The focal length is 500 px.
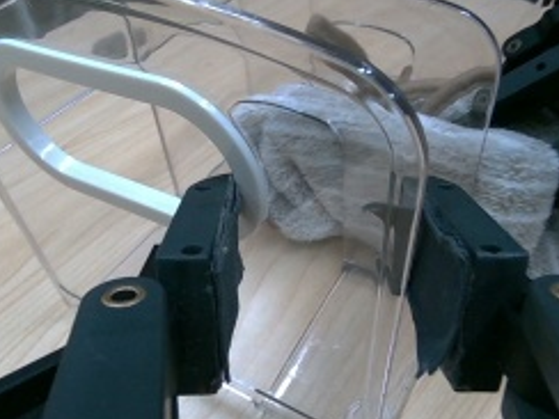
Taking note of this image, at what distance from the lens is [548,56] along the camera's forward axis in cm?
18.7

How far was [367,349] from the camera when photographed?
0.20 meters

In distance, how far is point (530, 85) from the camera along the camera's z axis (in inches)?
7.48

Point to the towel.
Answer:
[328,161]

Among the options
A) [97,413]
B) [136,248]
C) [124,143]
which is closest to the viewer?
[97,413]

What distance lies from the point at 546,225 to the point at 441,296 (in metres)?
0.14

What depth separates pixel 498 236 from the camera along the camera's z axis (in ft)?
0.27

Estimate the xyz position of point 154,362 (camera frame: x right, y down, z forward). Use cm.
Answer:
(-1.6, 1.9, 6.2)

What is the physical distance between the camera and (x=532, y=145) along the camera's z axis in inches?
6.75

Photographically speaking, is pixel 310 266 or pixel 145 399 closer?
pixel 145 399

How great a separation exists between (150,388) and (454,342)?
5.2 cm

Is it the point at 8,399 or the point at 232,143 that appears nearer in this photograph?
the point at 8,399

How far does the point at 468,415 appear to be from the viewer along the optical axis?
6.88 inches

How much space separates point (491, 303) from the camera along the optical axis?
0.08 m

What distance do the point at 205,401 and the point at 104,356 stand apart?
134 millimetres

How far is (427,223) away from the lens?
9.5 centimetres

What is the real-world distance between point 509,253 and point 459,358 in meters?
0.02

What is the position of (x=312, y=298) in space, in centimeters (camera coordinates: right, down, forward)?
(1.5, 3.9, 21.8)

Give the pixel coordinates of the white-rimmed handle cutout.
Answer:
(111, 81)
